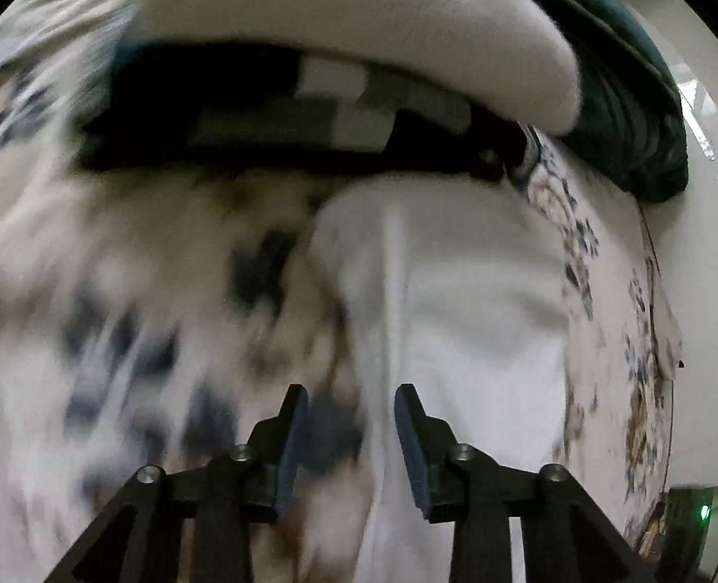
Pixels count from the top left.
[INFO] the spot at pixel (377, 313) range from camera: 15 centimeters.
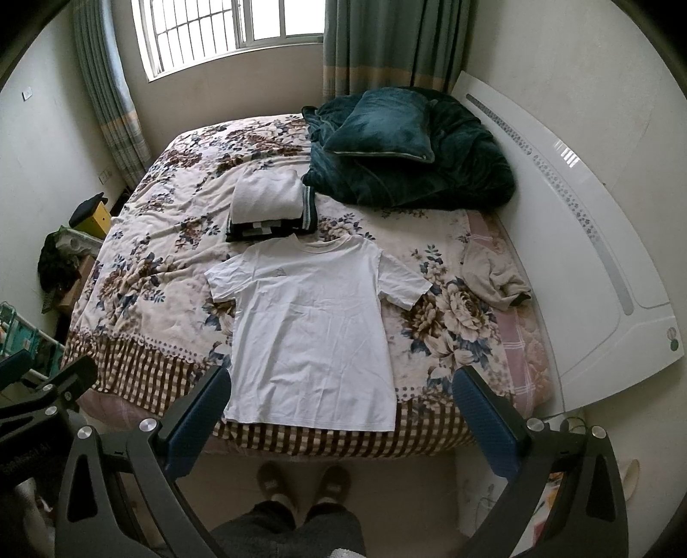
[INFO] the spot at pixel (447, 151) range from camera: 81 centimeters.
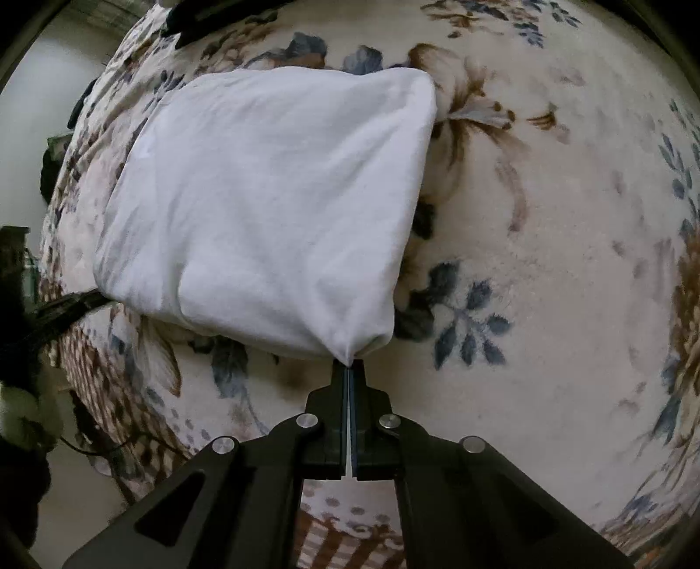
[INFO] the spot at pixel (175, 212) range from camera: 14 centimeters.
